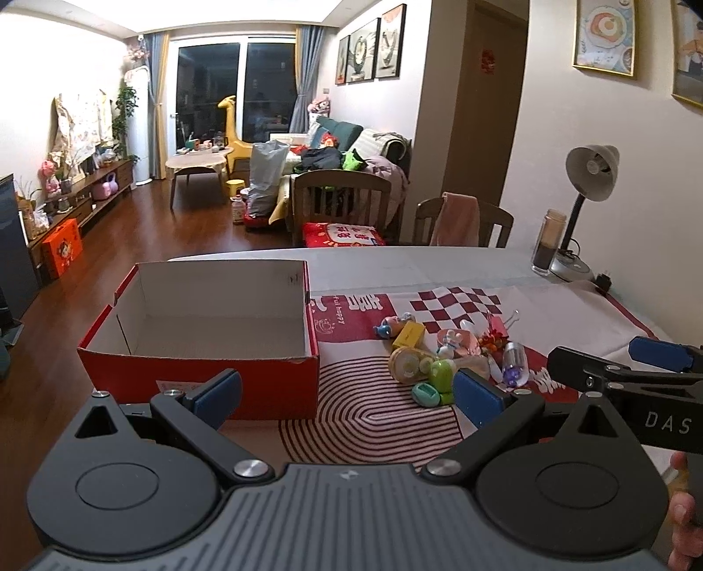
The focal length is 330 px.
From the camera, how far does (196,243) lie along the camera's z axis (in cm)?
239.7

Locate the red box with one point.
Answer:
(197, 378)

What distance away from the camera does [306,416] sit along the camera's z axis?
0.364m

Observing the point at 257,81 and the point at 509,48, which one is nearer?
the point at 509,48

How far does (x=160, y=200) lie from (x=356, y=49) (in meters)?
2.768

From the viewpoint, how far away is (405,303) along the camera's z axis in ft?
1.986

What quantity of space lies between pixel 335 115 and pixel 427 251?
3910 millimetres

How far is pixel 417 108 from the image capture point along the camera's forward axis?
1.989 meters

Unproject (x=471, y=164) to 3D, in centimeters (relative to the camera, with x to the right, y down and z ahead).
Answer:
(96.6, -100.9, 230.3)

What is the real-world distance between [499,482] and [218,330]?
19.35 inches

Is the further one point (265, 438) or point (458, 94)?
point (458, 94)

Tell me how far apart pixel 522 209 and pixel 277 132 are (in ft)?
13.795

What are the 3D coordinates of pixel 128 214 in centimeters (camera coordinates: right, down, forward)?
(-230.1, -83.6, 284.6)

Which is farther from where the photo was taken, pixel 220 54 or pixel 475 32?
pixel 220 54

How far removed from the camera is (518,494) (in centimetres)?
4.7

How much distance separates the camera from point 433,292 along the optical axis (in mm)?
643

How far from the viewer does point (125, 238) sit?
2381 millimetres

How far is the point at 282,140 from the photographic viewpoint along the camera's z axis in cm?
409.8
